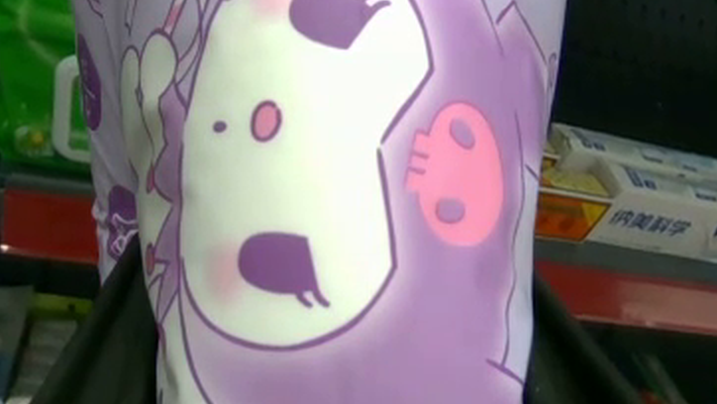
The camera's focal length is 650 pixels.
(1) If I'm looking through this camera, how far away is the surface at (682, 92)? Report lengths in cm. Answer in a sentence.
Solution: The surface at (682, 92) has a depth from the camera of 84.6 centimeters.
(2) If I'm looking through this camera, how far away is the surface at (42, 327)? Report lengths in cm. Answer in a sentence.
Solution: The surface at (42, 327) has a depth from the camera of 73.2 centimeters.
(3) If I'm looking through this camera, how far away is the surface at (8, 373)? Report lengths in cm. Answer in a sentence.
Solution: The surface at (8, 373) has a depth from the camera of 66.2 centimeters.
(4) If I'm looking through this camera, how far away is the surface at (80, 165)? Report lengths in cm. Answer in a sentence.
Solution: The surface at (80, 165) has a depth from the camera of 37.6 centimeters.
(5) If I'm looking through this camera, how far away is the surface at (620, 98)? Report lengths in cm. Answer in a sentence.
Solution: The surface at (620, 98) has a depth from the camera of 83.0 centimeters.
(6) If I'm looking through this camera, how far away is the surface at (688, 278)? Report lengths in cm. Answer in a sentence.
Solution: The surface at (688, 278) has a depth from the camera of 54.4 centimeters.
